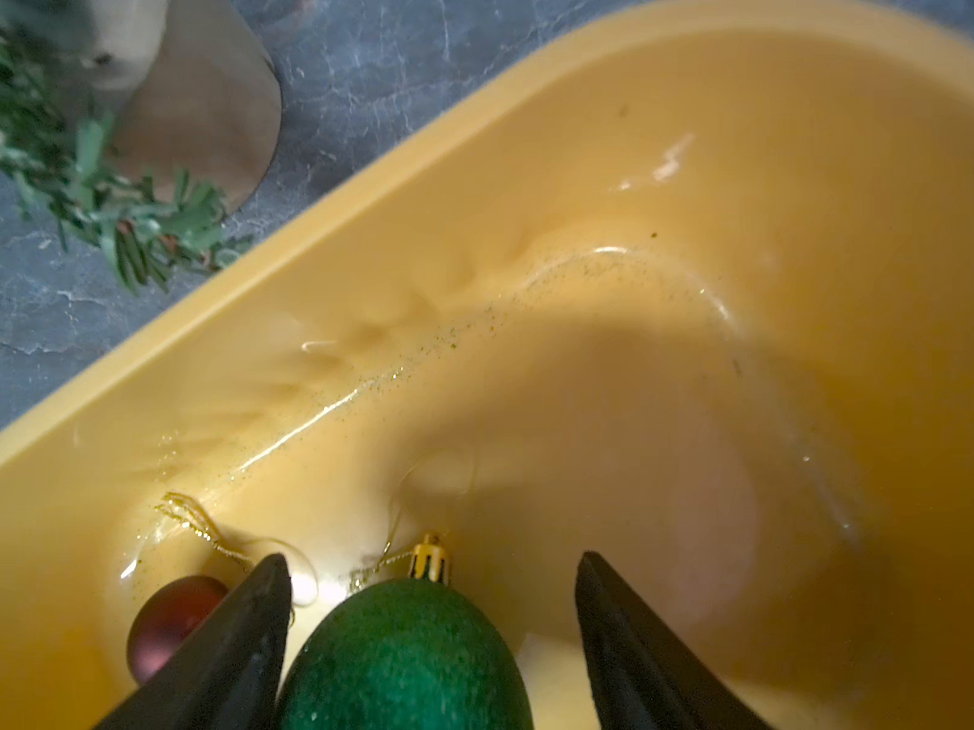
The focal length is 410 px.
(1) If the yellow tray seen at (649, 323) were pushed to the left in the image, would it end up nearer the photo's centre?
Solution: yes
(2) Seen from the camera, would moving rightward make the gripper's sideways miss of the dark red bauble seen at (179, 606) worse?
Solution: yes
(3) Measured horizontally, which side edge of the photo is a shorter distance from the dark red bauble seen at (179, 606): right or left?
Solution: left
(4) Adding atmospheric haze in post, where far objects fade toward gray, which of the dark red bauble seen at (179, 606) or the large glittery green bauble seen at (406, 660) would keep more of its original color?
Solution: the large glittery green bauble
(5) In a camera coordinate system whose z axis points into the scene, would the large glittery green bauble seen at (406, 660) sit at a lower z than the dark red bauble seen at (179, 606)?
Solution: yes
